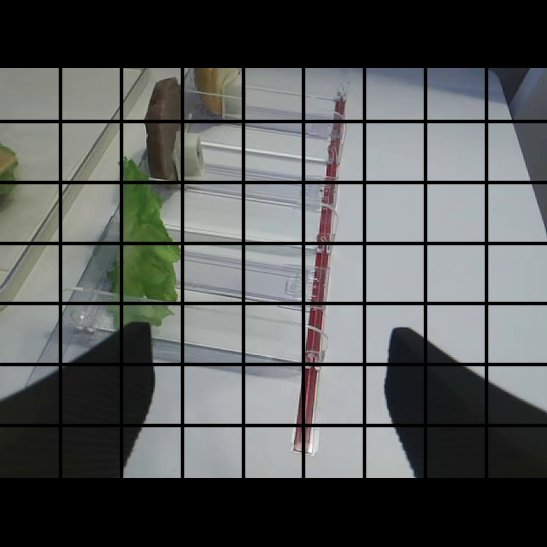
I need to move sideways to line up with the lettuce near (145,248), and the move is 3.2 inches left.
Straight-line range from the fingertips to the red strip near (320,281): 8.8 inches.
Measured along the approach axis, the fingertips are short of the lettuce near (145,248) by 5.7 inches.
